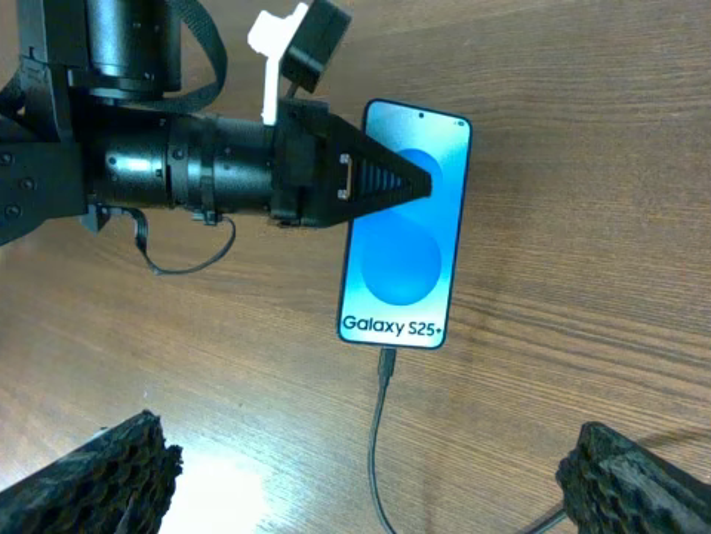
The camera sees point (382, 306) at a depth of 31 cm.
The camera sees point (563, 390) at a depth of 30 cm.
In camera coordinates, point (485, 328) has a depth of 34 cm.
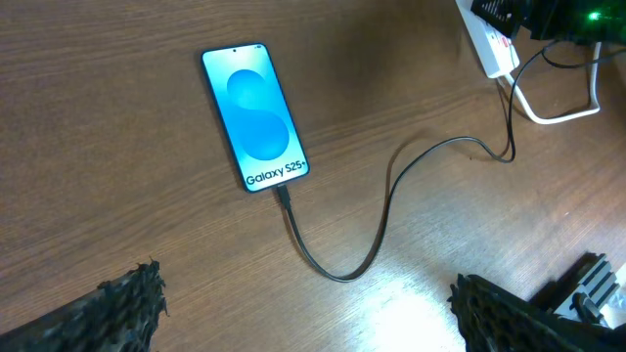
The camera sees point (444, 237) at a depth of 42 cm.
The camera sees point (462, 174) at a depth of 46 cm.
In camera coordinates, point (608, 242) has a depth of 57 cm.
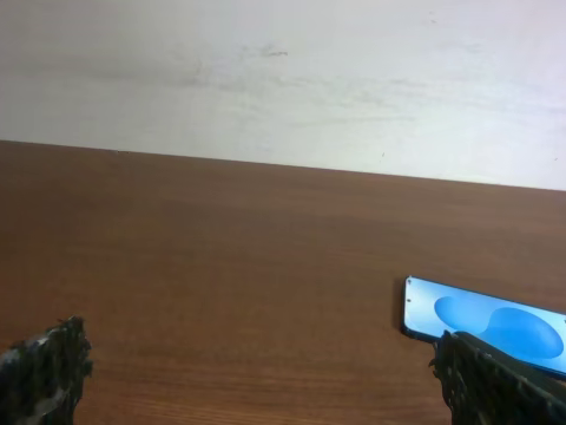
The camera sees point (406, 158) at a depth of 62 cm.
The camera sees point (116, 117) at a depth of 61 cm.
In camera coordinates, point (440, 226) has a depth of 50 cm.
